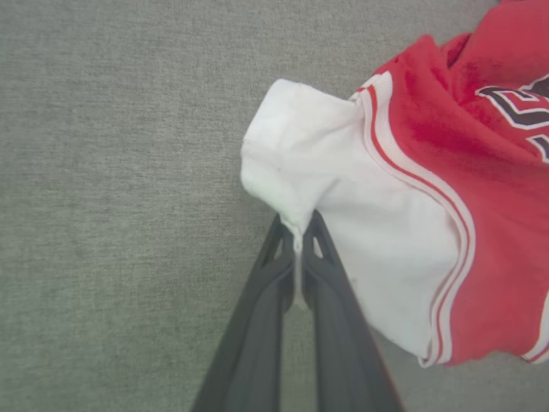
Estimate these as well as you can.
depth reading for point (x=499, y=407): 6.2 inches
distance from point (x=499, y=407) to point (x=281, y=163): 7.2 inches
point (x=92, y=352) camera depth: 5.3 inches
